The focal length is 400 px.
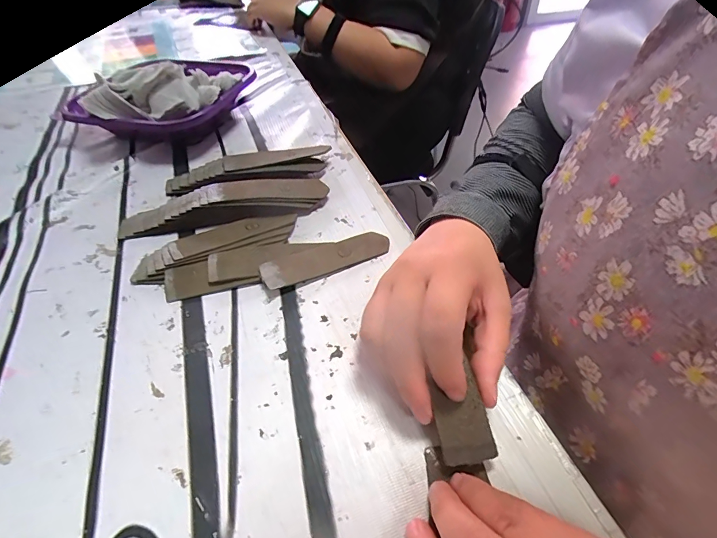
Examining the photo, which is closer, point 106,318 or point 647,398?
point 647,398

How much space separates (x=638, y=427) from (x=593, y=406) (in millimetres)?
30

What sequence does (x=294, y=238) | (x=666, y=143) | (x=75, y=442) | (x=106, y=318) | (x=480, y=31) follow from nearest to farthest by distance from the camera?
(x=666, y=143) → (x=75, y=442) → (x=106, y=318) → (x=294, y=238) → (x=480, y=31)

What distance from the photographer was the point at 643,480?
0.198 meters

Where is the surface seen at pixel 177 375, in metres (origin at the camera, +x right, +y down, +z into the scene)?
(-0.117, 0.069, 0.257)

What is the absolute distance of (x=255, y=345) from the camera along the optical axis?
0.895ft

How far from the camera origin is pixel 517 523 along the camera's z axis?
0.518 feet

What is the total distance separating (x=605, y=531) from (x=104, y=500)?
0.821 feet

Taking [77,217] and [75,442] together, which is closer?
[75,442]

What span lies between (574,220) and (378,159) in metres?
0.582

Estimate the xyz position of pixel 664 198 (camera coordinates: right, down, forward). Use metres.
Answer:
(0.133, -0.031, 0.174)

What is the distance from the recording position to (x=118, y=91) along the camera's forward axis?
16.41 inches

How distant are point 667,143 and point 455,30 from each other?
2.354 feet

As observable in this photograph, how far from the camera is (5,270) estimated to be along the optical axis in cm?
32.5

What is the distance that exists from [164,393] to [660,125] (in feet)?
0.992

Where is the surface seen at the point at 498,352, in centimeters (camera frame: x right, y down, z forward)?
(8.1, 4.8, 22.9)

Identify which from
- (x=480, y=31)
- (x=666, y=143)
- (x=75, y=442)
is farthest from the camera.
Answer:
(x=480, y=31)

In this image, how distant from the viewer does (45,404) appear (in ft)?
0.800

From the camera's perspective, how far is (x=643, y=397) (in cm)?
18.6

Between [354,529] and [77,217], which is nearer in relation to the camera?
[354,529]

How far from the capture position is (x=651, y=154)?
182 millimetres

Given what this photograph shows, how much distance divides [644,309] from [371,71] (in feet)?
2.010

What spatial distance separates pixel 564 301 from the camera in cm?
22.6
